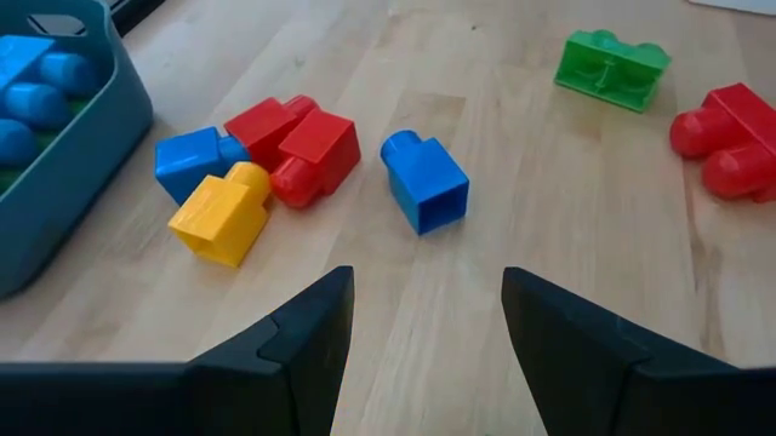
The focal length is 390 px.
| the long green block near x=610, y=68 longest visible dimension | 6.2 cm |
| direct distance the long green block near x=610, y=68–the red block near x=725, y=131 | 7.7 cm |
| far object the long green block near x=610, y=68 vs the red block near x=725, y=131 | the long green block |
